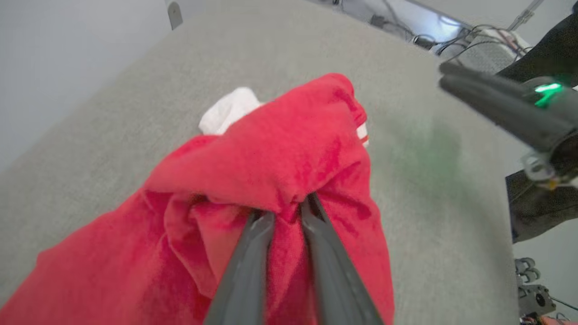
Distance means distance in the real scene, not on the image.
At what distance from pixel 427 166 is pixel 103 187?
0.343 m

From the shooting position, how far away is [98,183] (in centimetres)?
19.7

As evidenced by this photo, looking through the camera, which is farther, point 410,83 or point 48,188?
point 410,83

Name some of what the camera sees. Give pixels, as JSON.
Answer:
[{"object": "garment", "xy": [280, 148]}]

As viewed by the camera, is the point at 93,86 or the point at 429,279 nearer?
the point at 429,279

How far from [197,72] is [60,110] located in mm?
191

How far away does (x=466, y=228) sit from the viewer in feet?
0.785

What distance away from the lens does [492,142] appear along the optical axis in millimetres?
320

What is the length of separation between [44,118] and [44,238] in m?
0.194

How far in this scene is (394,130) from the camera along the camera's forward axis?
0.284 metres

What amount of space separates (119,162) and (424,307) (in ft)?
0.998

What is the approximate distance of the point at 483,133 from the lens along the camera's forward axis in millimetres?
325

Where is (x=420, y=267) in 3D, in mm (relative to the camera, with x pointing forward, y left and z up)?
(201, -122, -103)

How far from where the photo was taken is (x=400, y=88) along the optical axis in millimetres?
341

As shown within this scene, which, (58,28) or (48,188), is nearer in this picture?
(48,188)

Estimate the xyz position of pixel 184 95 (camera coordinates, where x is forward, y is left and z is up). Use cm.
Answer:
(26.6, 12.5, 7.3)

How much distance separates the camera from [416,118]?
12.12 inches

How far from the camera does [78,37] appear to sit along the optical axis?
0.876 ft
